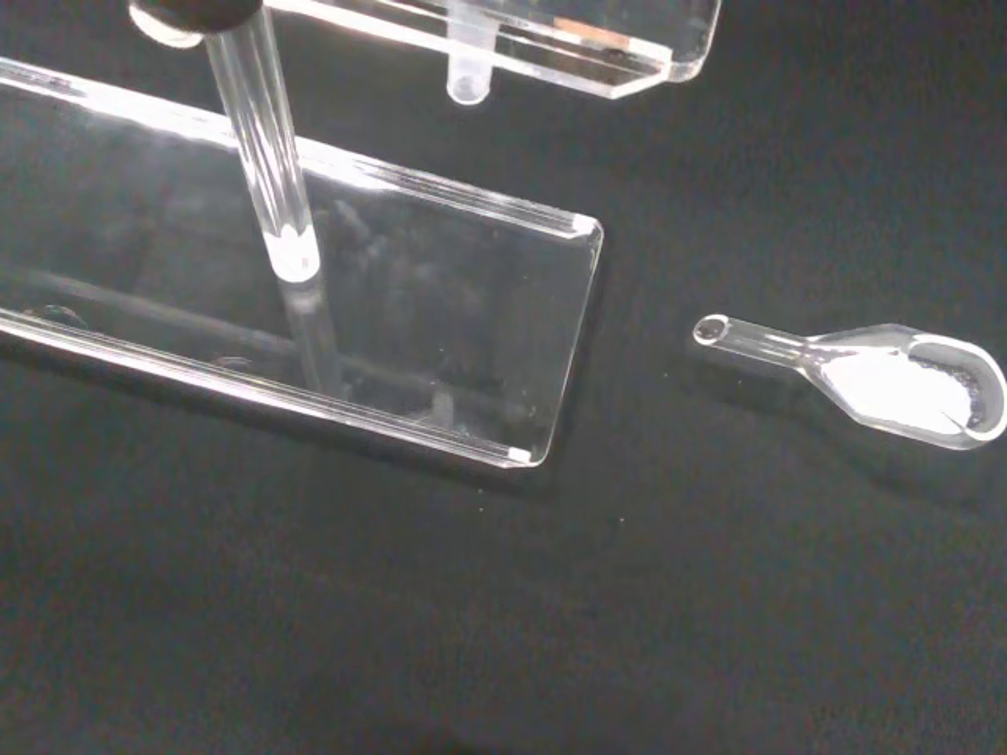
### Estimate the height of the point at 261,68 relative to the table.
Its height is 107 mm.

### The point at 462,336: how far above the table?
It's 0 mm up.

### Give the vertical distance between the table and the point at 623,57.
It's 181 mm up.

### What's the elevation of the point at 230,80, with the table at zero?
Its height is 104 mm.

